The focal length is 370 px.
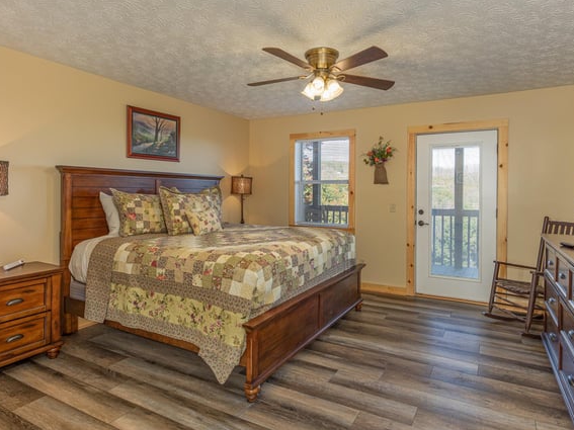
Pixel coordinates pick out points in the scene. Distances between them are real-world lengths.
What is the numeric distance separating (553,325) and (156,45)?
3702 mm

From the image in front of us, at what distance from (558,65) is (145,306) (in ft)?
13.2

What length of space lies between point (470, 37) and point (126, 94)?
341 centimetres

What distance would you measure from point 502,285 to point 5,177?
14.4 ft

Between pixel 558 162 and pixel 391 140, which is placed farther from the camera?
pixel 391 140

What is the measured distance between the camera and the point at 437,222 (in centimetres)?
449

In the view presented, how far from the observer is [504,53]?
2.83 m

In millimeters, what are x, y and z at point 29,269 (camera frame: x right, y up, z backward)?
(-1972, -415, -3032)

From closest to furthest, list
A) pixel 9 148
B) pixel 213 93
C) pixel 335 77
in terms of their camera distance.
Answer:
pixel 335 77 < pixel 9 148 < pixel 213 93

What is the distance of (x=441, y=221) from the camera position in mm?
4459

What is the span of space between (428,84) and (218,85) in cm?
224

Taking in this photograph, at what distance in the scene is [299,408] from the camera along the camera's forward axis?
7.62ft

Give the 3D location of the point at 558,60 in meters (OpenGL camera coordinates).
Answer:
(2.33, 1.33, -2.94)

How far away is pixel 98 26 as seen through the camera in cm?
264

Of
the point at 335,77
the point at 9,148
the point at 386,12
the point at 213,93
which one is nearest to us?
the point at 386,12

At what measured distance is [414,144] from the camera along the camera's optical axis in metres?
4.56

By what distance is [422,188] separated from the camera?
454cm

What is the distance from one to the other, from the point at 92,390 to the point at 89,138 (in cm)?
234

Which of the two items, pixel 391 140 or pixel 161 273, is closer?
pixel 161 273

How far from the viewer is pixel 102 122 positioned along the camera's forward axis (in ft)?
12.7

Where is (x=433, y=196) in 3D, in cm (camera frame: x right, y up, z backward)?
(185, 23, -449)

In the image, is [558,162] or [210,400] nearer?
[210,400]

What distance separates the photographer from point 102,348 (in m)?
3.28
